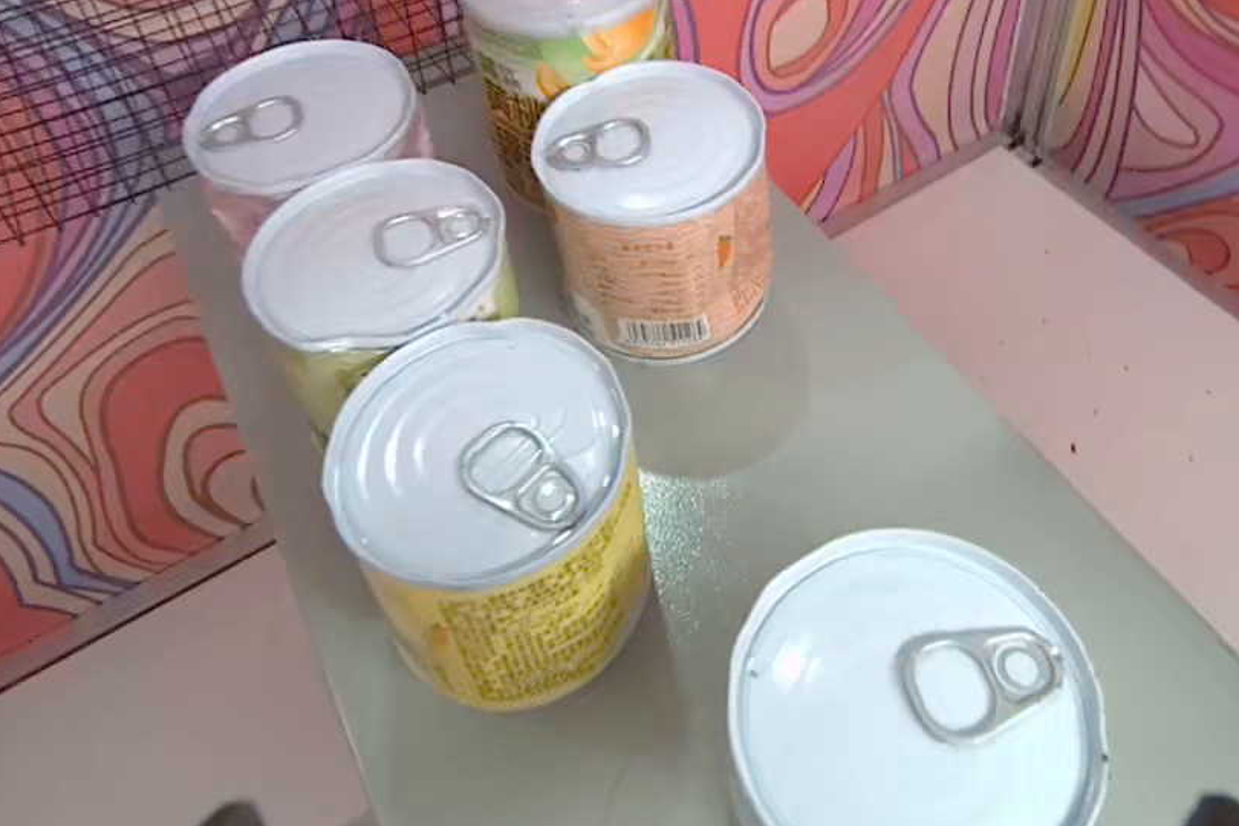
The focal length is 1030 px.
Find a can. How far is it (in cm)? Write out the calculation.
Pixel: (921, 751)
Edges: (731, 773), (1105, 773)
Apparent size = 1105 - 731 = 374 px
Physical size ≈ 7.2 cm
Depth = focal length · physical size / apparent size = 1030 · 7.2 / 374 = 19.8 cm
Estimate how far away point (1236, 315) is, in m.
0.82
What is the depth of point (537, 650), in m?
0.26
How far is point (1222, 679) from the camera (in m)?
0.27
